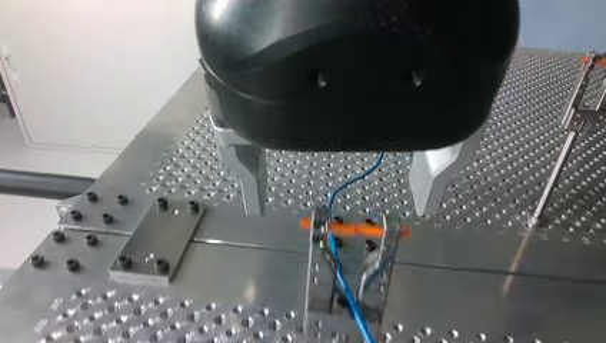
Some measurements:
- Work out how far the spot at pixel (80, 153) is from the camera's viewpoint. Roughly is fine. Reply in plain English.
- 1.8 metres from the camera.
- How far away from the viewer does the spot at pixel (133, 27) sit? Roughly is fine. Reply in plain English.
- 1.5 metres from the camera.
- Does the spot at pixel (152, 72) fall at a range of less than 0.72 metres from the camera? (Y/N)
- N
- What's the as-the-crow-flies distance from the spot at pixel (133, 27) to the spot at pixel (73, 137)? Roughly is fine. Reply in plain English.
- Straight line: 0.6 metres.
